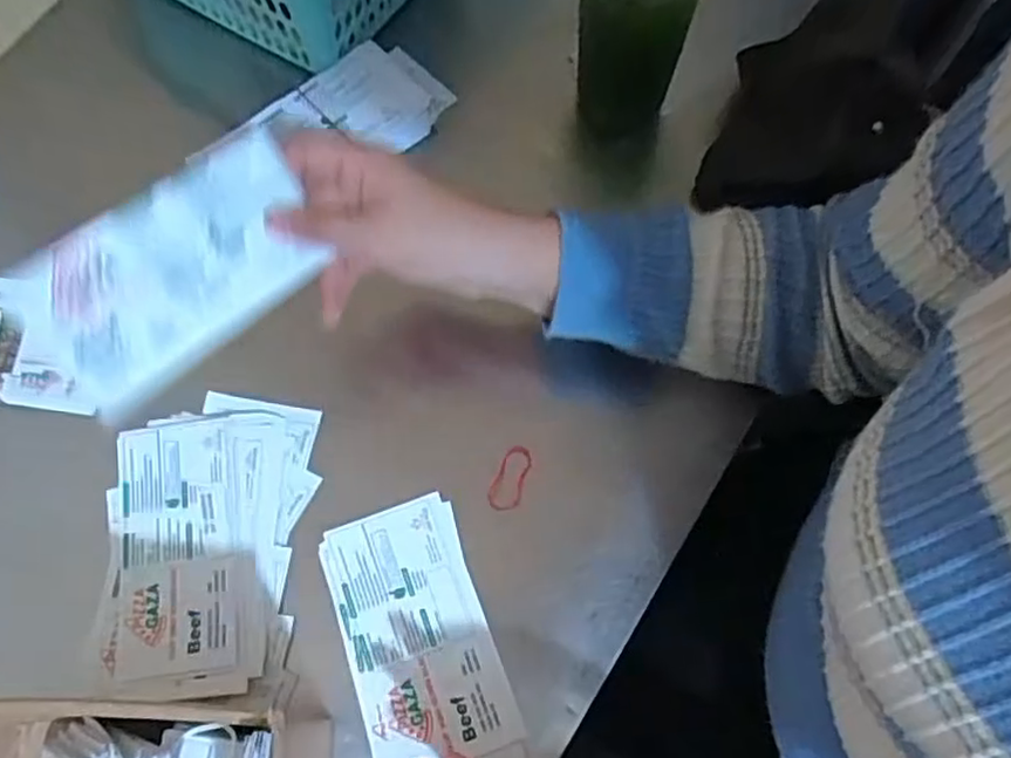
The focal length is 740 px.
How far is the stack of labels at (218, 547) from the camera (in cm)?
43.1
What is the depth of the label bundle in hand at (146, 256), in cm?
37.1
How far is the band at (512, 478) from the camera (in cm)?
44.8
